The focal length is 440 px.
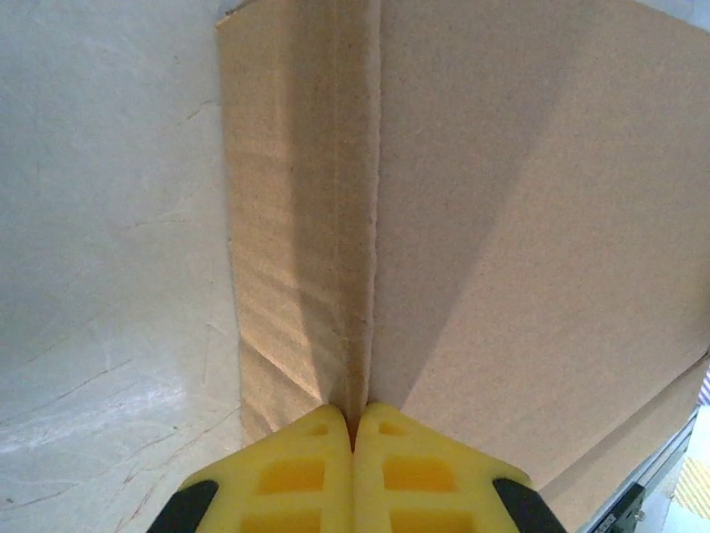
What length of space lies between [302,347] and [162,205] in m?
0.047

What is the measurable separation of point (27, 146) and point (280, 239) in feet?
0.172

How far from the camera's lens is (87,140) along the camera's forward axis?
3.54 inches

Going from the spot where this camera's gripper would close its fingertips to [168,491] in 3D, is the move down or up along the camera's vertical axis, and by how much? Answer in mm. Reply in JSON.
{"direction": "down", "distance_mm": 28}

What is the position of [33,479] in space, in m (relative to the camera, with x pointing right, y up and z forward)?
(-0.073, -0.049, 0.100)

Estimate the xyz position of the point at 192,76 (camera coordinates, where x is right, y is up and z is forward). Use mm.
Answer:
(-36, 44, 99)

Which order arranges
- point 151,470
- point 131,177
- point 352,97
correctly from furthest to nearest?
point 151,470 → point 131,177 → point 352,97

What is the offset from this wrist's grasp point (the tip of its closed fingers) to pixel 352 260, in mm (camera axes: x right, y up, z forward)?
(0, 37, -9)

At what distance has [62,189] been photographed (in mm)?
89

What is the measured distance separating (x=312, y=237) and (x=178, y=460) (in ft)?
0.264

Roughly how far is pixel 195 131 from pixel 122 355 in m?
0.057

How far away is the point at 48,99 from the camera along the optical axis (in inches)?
3.31

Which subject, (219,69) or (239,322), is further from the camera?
(239,322)

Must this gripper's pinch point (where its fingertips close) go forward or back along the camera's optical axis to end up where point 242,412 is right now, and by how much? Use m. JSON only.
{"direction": "forward", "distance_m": 0.038}

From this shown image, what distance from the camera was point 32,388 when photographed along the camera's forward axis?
3.75 inches

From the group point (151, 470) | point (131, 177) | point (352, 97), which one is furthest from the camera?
point (151, 470)

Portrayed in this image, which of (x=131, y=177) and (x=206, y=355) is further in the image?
(x=206, y=355)

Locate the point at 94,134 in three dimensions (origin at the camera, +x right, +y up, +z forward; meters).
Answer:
(-0.053, 0.028, 0.090)

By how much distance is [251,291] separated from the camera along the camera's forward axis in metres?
0.112

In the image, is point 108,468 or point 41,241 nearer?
point 41,241

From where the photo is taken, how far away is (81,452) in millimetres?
105

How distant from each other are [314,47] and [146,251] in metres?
0.060

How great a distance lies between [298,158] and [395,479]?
0.062m

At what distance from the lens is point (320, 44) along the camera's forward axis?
0.255ft

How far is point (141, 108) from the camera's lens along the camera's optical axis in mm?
94

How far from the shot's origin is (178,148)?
10.1cm

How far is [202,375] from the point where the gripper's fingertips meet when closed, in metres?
0.050
